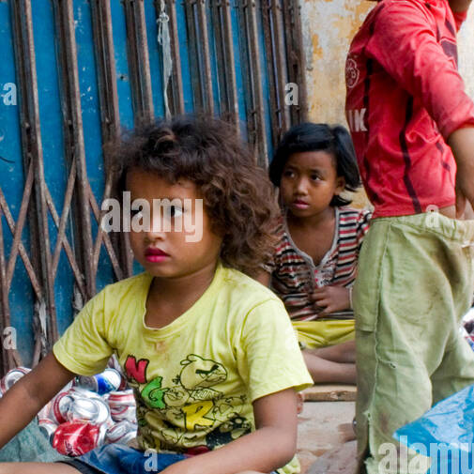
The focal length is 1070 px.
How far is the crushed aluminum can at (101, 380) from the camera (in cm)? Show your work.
Edges: (75, 386), (119, 373)
Physical size ≈ 16.4 cm
Apparent size = √((119 − 75)² + (386 − 373)²) = 46 px
Distance = focal length × physical size / apparent size = 1070 × 16.4 / 46 = 381.5 cm
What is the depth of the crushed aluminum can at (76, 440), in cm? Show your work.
Edges: (51, 438), (100, 438)
Physical size ≈ 15.2 cm
Apparent size = 100 − 51 = 49 px
Distance = focal length × physical size / apparent size = 1070 × 15.2 / 49 = 331.9 cm
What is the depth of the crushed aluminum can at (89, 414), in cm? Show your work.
Edges: (64, 397), (112, 425)
Physical size ≈ 18.0 cm
Apparent size = √((112 − 64)² + (425 − 397)²) = 56 px
Distance = focal length × physical size / apparent size = 1070 × 18.0 / 56 = 343.9 cm
